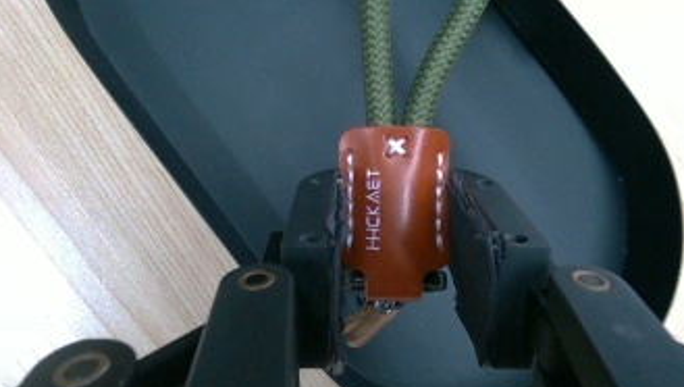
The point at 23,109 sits 7.4 inches from the camera.
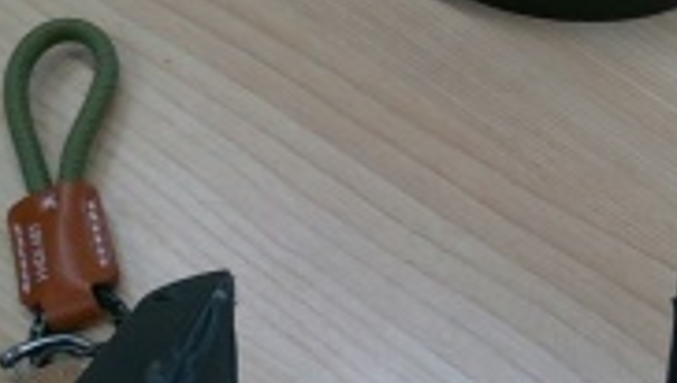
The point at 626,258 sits 8.5 inches from the camera.
